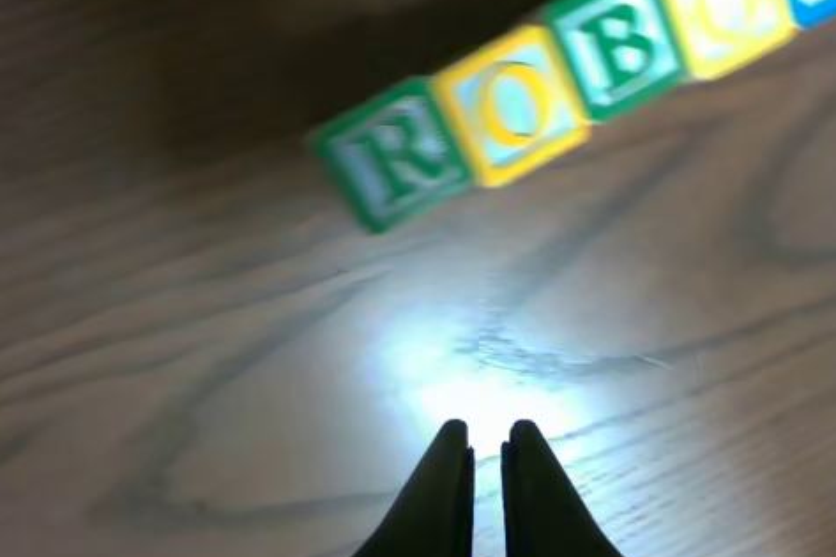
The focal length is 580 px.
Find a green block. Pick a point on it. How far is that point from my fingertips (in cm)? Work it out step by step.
Where the fingertips would meet: at (477, 453), depth ≈ 9.5 cm
Green block: at (607, 20), depth ≈ 13.7 cm
Ahead = object depth - fingertip depth = 13.7 - 9.5 = 4.2 cm
Right of the fingertips ≈ 3.1 cm
Down from the fingertips ≈ -8.9 cm
Total distance = √(ahead² + right² + down²) = √(4.2² + 3.1² + (-8.9)²) = 10.3 cm
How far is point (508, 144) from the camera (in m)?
0.14
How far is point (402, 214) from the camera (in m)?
0.14
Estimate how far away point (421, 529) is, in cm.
6.3
